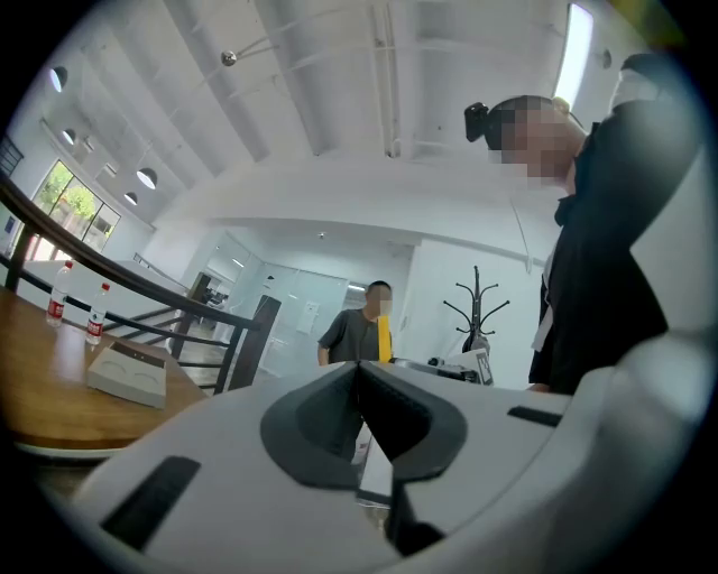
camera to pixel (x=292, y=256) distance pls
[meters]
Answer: 4.02 metres.
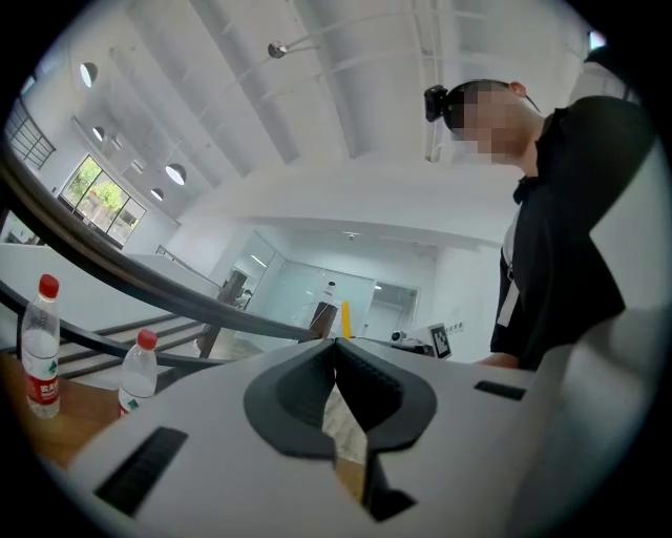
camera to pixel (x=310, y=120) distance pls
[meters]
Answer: 2.05 metres.
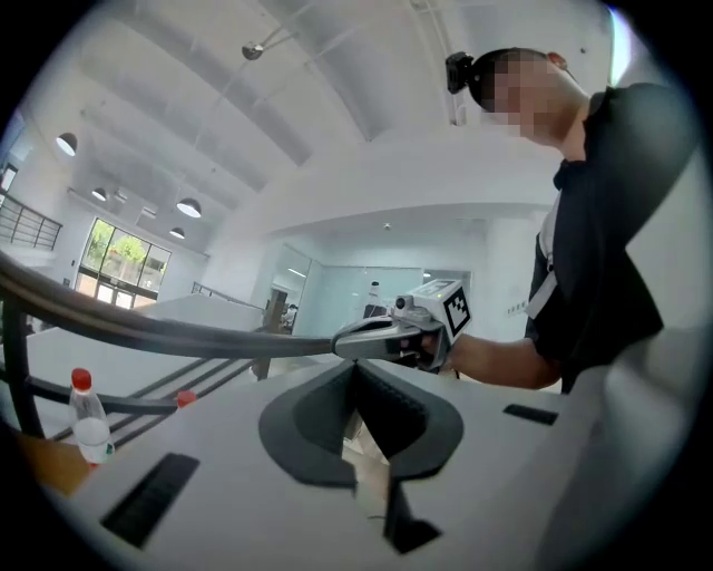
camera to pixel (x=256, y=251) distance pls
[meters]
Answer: 3.04 metres.
